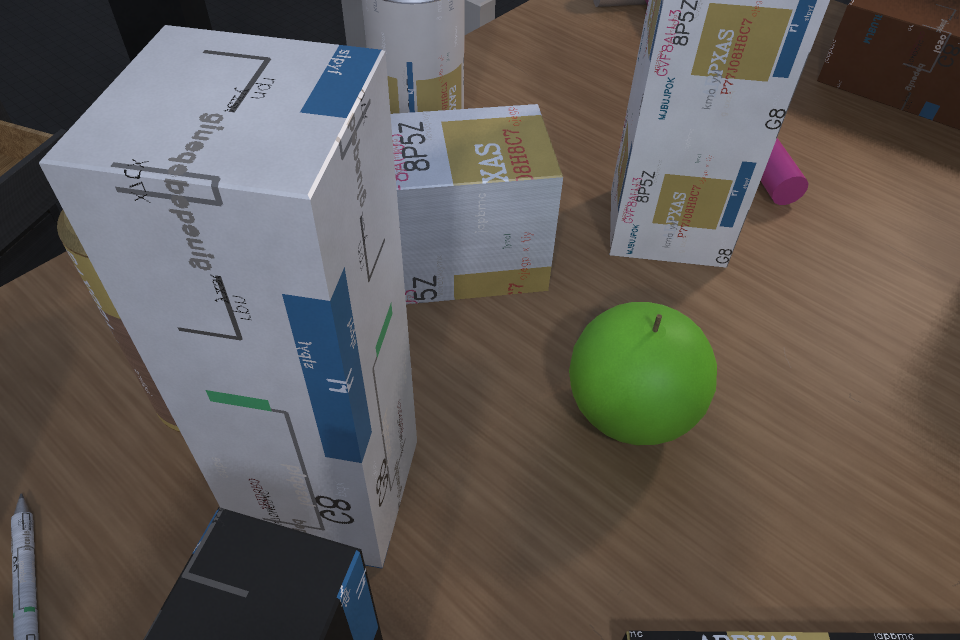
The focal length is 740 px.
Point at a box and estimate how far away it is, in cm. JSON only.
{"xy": [258, 267], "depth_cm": 19.7}
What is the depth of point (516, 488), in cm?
36.9
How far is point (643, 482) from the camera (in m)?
0.373
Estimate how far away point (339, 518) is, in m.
0.308
